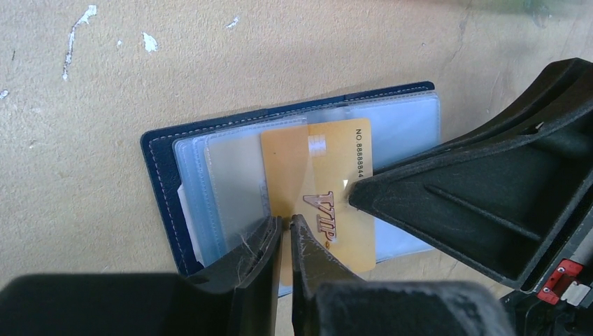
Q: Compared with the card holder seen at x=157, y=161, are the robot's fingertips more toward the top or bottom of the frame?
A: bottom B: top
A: A
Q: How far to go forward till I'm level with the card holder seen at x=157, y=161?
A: 0.9 cm
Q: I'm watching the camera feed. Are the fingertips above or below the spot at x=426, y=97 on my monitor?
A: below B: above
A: A
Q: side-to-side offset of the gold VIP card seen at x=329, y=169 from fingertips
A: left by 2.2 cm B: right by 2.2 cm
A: B
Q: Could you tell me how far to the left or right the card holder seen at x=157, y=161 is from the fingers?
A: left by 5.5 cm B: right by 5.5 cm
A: A
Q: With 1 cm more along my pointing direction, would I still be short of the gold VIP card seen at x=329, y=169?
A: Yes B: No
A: A
